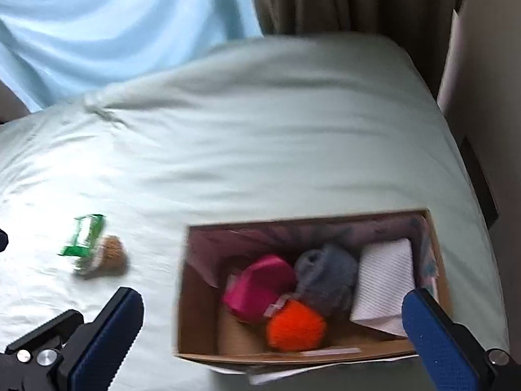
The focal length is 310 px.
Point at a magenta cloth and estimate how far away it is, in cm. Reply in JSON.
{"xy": [260, 287], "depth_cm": 37.4}
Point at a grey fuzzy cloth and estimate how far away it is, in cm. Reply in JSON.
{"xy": [327, 269], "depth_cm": 35.1}
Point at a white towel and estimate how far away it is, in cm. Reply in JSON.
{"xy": [384, 279], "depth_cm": 34.9}
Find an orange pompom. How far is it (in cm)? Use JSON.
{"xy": [295, 324], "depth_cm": 34.4}
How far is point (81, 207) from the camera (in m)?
0.576
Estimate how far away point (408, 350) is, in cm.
26.8
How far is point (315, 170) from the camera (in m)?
0.508
